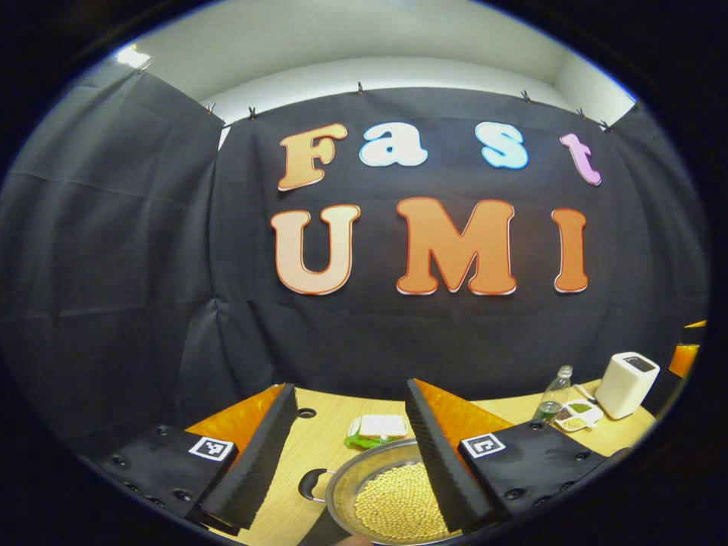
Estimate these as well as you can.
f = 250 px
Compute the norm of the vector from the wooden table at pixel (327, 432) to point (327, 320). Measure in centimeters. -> 38.4
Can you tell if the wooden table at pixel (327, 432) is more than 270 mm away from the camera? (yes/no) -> yes
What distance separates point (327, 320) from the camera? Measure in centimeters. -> 73.3
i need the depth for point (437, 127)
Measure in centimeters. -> 64.0
